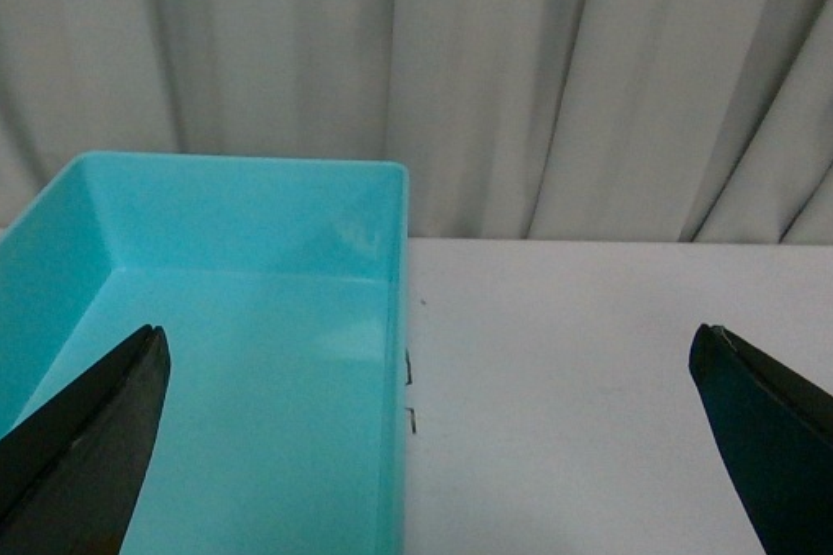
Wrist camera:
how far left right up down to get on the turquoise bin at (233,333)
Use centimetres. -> 9.8 centimeters left, then 24.5 centimeters down.
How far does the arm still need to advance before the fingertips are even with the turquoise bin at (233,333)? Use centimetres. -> Around 27.0 centimeters.
